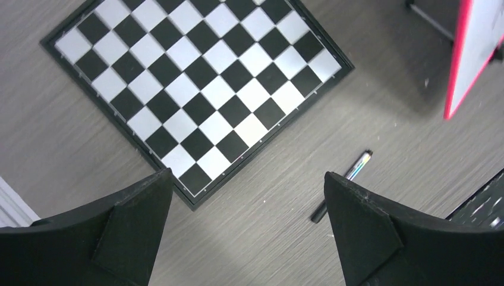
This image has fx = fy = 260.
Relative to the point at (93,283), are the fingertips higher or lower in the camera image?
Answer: higher
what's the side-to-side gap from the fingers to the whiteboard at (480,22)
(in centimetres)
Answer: right: 22.6 cm
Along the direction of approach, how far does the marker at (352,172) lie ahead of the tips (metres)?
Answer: roughly 0.142 m
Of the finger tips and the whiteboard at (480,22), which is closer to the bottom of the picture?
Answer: the finger tips
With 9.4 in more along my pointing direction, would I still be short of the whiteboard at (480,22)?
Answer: no
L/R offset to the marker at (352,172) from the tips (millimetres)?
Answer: right: 160 mm
